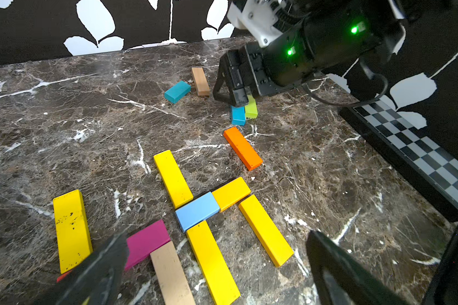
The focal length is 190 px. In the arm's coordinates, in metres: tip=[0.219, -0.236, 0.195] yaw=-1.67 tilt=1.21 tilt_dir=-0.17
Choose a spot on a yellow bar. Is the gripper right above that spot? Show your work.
Yellow bar: pixel (223, 289)
Going straight down, the gripper lands at: (188, 281)
Offset right in the picture ≈ 0.042 m
Offset up in the picture ≈ -0.007 m
Picture right, in the arm's axes = (cos(yaw), sin(yaw)) = (cos(-1.67), sin(-1.67)) = (-0.099, -0.995)
Picture up, in the arm's axes = (-sin(yaw), cos(yaw)) = (0.995, -0.099)
Move = offset right × picture right + offset up × picture up = 0.042 × (-0.099, -0.995) + (-0.007) × (0.995, -0.099) = (-0.011, -0.041) m
New position = tip + move = (0.219, -0.236) + (-0.011, -0.041) = (0.208, -0.277) m
Distance to move = √((-0.011)² + (-0.041)²) = 0.042 m
Lined up (within 0.02 m)? 0.042 ≥ 0.02, so no
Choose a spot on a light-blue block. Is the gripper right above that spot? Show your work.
Light-blue block: pixel (203, 206)
Going straight down, the gripper lands at: (188, 281)
Offset right in the picture ≈ 0.014 m
Offset up in the picture ≈ 0.084 m
Picture right, in the arm's axes = (cos(yaw), sin(yaw)) = (cos(-1.67), sin(-1.67)) = (-0.099, -0.995)
Picture up, in the arm's axes = (-sin(yaw), cos(yaw)) = (0.995, -0.099)
Move = offset right × picture right + offset up × picture up = 0.014 × (-0.099, -0.995) + 0.084 × (0.995, -0.099) = (0.082, -0.022) m
New position = tip + move = (0.219, -0.236) + (0.082, -0.022) = (0.301, -0.258) m
Distance to move = √(0.082² + (-0.022)²) = 0.085 m
Lined up (within 0.02 m)? 0.085 ≥ 0.02, so no
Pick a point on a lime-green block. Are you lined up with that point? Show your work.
Lime-green block: pixel (252, 111)
Going straight down, the gripper lands at: (188, 281)
Offset right in the picture ≈ 0.120 m
Offset up in the picture ≈ 0.295 m
Picture right, in the arm's axes = (cos(yaw), sin(yaw)) = (cos(-1.67), sin(-1.67)) = (-0.099, -0.995)
Picture up, in the arm's axes = (-sin(yaw), cos(yaw)) = (0.995, -0.099)
Move = offset right × picture right + offset up × picture up = 0.120 × (-0.099, -0.995) + 0.295 × (0.995, -0.099) = (0.282, -0.149) m
New position = tip + move = (0.219, -0.236) + (0.282, -0.149) = (0.501, -0.385) m
Distance to move = √(0.282² + (-0.149)²) = 0.319 m
Lined up (within 0.02 m)? 0.319 ≥ 0.02, so no
